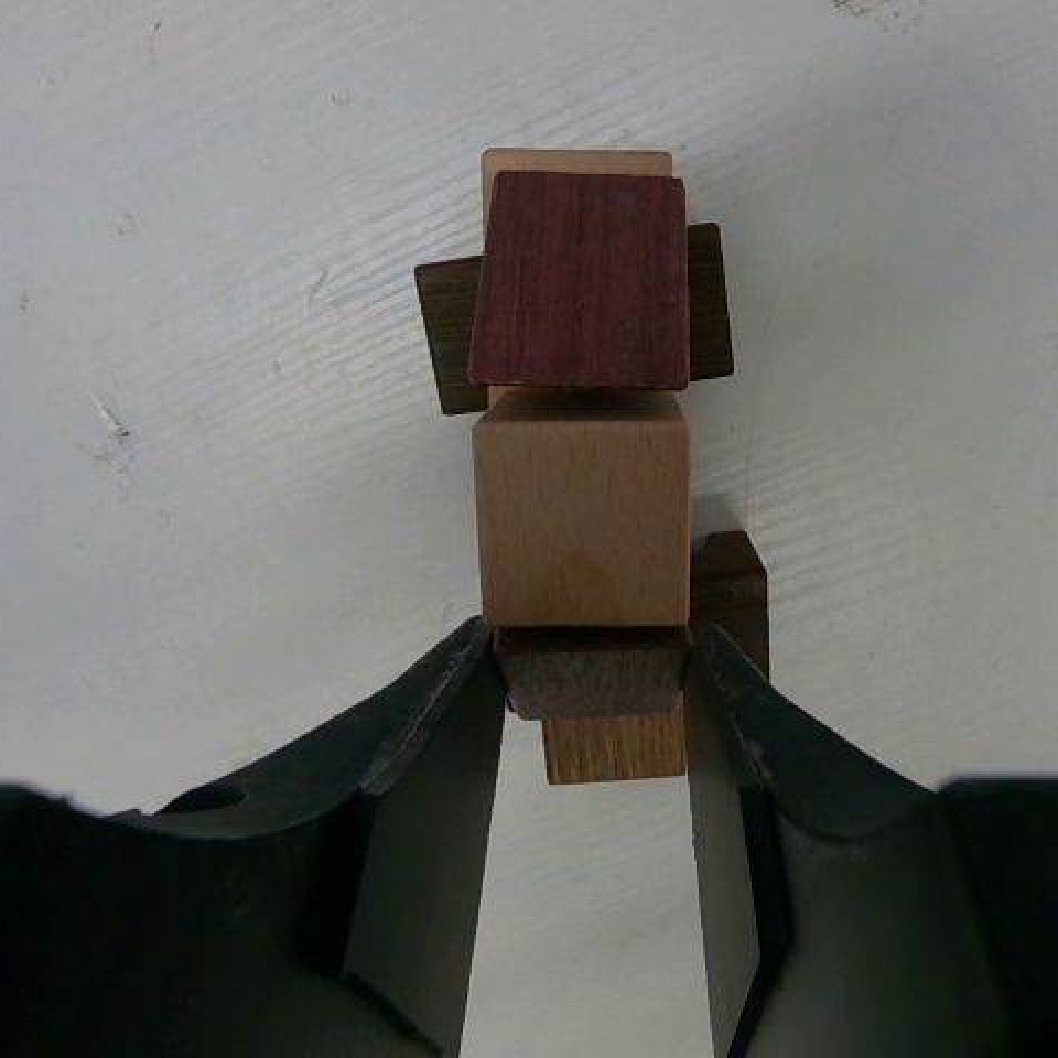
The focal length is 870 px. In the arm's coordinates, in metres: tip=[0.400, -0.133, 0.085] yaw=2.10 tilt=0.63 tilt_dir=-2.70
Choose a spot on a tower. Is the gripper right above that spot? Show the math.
Tower: pixel (585, 503)
Going straight down, the gripper lands at: (596, 640)
Offset right in the picture ≈ -0.002 m
Offset up in the picture ≈ 0.029 m
Picture right, in the arm's axes = (cos(yaw), sin(yaw)) = (cos(2.10), sin(2.10)) = (-0.505, 0.863)
Picture up, in the arm's axes = (-sin(yaw), cos(yaw)) = (-0.863, -0.505)
Move = offset right × picture right + offset up × picture up = -0.002 × (-0.505, 0.863) + 0.029 × (-0.863, -0.505) = (-0.024, -0.016) m
Goal = tip + move = (0.400, -0.133) + (-0.024, -0.016) = (0.376, -0.149) m
Length of the move = √((-0.024)² + (-0.016)²) = 0.029 m
Lined up (within 0.02 m)? 0.029 ≥ 0.02, so no
